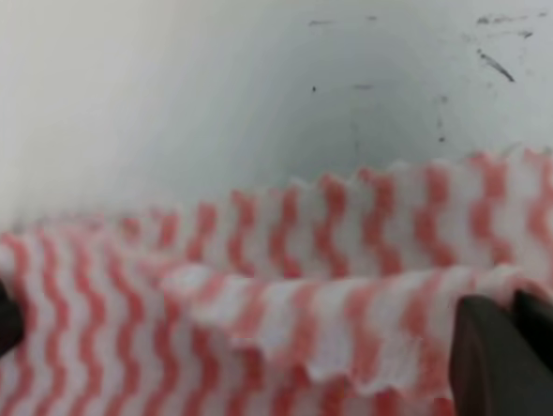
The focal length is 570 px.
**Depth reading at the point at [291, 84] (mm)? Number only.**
192

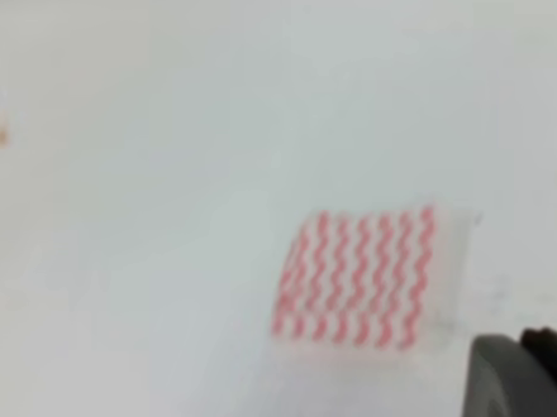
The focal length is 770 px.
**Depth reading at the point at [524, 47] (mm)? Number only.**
624

